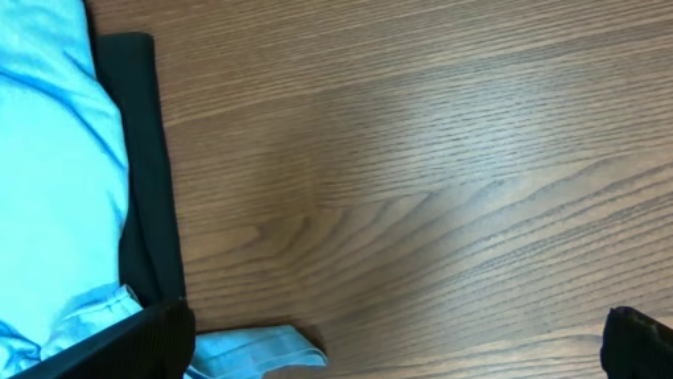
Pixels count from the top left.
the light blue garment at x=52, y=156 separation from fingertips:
32.5 centimeters.
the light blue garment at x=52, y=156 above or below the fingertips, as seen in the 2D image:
Above.
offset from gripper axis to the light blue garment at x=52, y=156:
Left 24.8 centimeters, then down 5.2 centimeters.
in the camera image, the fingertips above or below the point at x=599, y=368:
Above.
